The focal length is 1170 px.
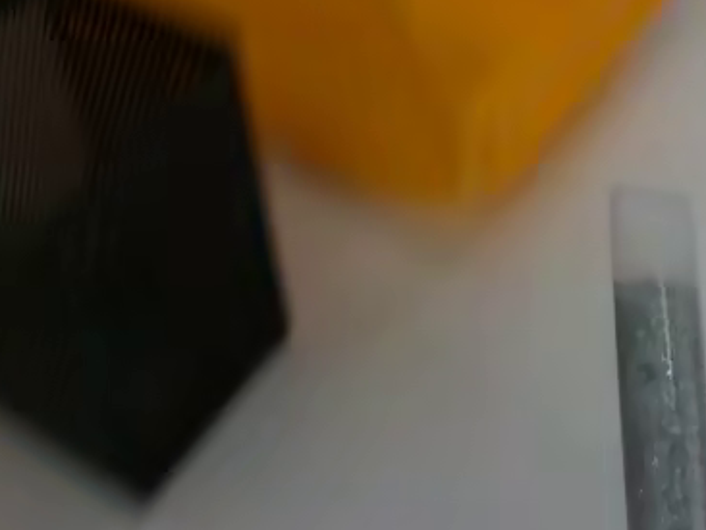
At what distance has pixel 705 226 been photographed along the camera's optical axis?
1.263ft

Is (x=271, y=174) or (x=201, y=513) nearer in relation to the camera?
(x=201, y=513)

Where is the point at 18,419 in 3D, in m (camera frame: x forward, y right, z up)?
(0.354, -0.099, -0.046)

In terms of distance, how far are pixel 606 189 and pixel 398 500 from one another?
13.6cm

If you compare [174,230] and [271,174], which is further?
[271,174]

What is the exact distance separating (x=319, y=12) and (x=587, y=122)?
4.73 inches

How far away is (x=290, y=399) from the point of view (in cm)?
35.7

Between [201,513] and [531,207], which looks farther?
[531,207]

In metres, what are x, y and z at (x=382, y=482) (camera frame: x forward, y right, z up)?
(0.335, 0.009, -0.062)

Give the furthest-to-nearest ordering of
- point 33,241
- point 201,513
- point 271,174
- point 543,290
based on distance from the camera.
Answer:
point 271,174, point 543,290, point 201,513, point 33,241

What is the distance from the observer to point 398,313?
1.227 ft

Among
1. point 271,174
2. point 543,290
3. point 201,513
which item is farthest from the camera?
point 271,174

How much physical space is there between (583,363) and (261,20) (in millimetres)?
147

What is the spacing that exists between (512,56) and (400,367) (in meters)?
0.100

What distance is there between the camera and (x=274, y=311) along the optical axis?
1.176 feet

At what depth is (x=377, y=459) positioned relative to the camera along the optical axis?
0.341 m

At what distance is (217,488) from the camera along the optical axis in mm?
340

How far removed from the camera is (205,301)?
1.066 feet

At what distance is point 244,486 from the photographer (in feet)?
1.114

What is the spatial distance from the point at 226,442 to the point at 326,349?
4.3 centimetres

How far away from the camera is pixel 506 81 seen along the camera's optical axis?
341 mm

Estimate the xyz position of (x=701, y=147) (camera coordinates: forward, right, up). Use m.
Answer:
(0.406, 0.121, 0.041)

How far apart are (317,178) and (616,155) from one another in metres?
0.105
